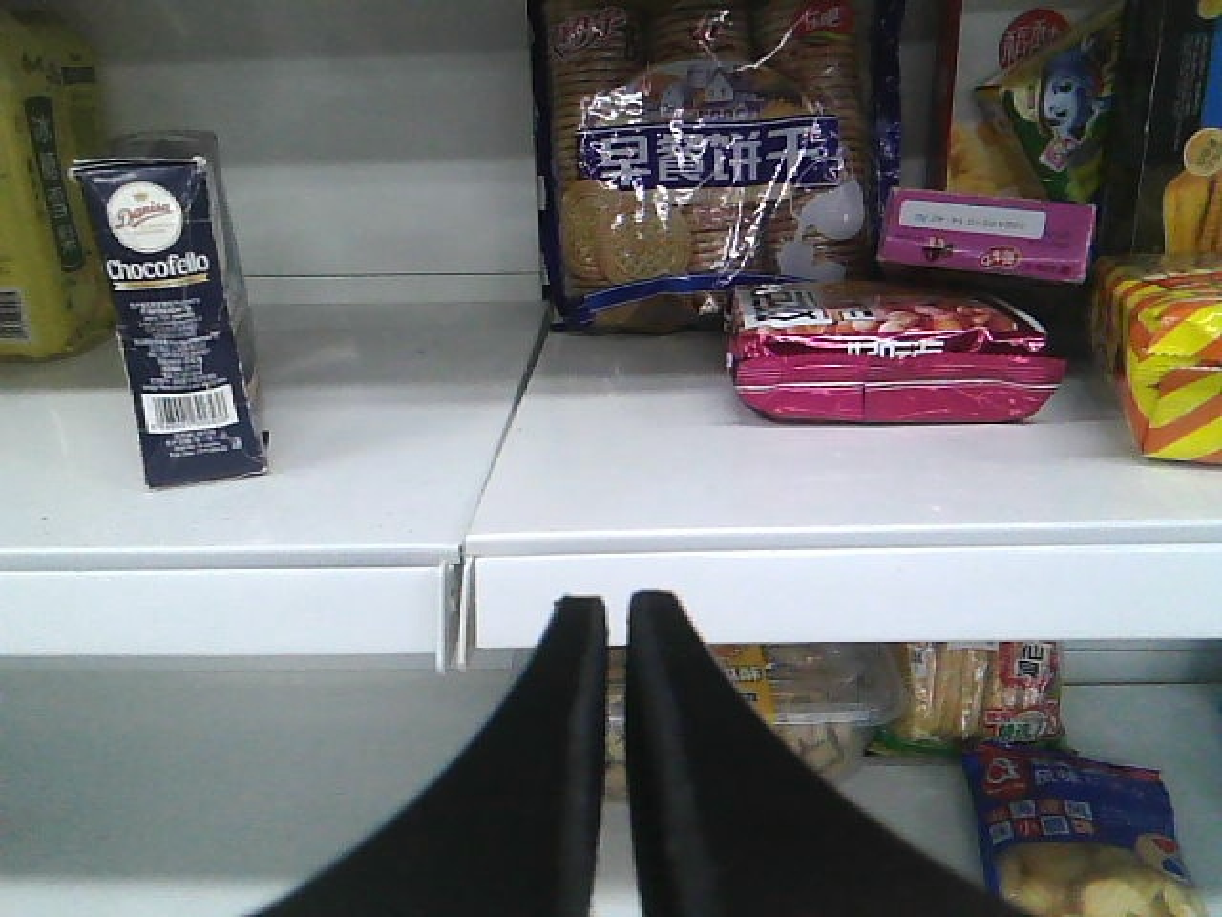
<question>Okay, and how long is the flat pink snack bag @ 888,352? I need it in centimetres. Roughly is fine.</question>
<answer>12 cm.</answer>
